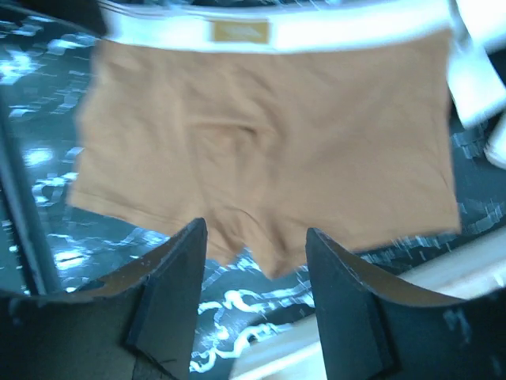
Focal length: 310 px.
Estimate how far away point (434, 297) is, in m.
0.07
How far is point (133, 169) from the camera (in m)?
0.30
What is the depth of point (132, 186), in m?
0.30
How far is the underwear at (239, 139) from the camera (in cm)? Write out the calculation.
True size ~ 34.4 cm
Endpoints: (82, 140), (448, 138)
Apparent size = sqrt((448 - 82)**2 + (140 - 138)**2) = 366 px
Depth = focal length * true size / apparent size = 310 * 34.4 / 366 = 29.1 cm
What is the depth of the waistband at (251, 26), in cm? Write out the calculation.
True size ~ 30.3 cm
Endpoints: (108, 26), (449, 26)
Apparent size = 449 - 108 = 341 px
Depth = focal length * true size / apparent size = 310 * 30.3 / 341 = 27.5 cm
